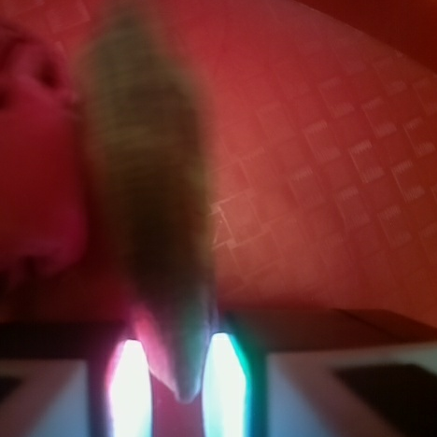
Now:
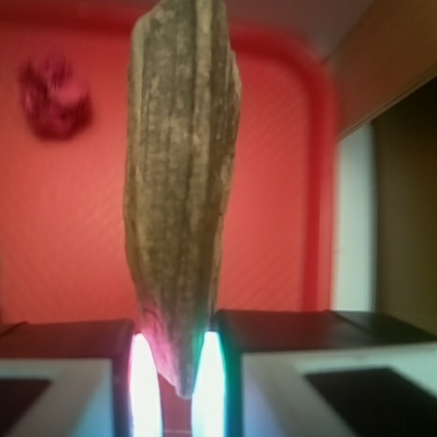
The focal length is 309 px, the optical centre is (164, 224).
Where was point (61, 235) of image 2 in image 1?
out of view
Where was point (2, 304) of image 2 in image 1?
out of view
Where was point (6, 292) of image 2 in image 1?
out of view
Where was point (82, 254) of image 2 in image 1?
out of view
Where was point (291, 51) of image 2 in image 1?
out of view
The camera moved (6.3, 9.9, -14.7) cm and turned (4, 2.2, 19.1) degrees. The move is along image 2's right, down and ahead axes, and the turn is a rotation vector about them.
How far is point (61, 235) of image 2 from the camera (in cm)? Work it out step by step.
In image 1: out of view, so can't triangulate
Depth by eye ≈ 19.9 cm
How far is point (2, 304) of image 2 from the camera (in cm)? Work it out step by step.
In image 1: out of view, so can't triangulate
Depth by eye ≈ 19.1 cm
